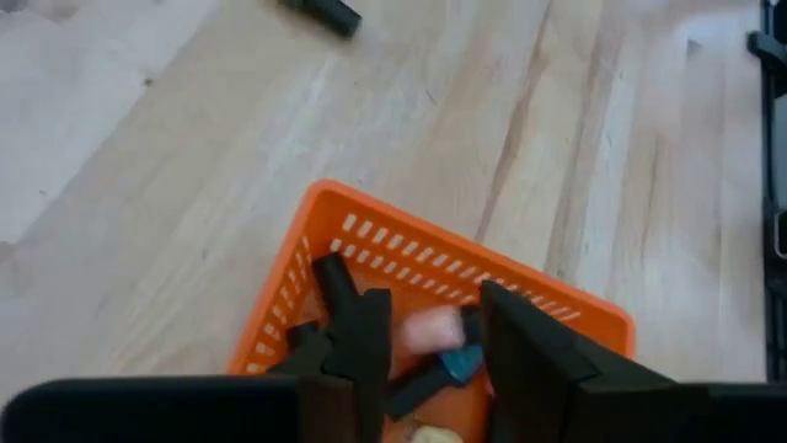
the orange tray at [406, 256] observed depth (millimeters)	174
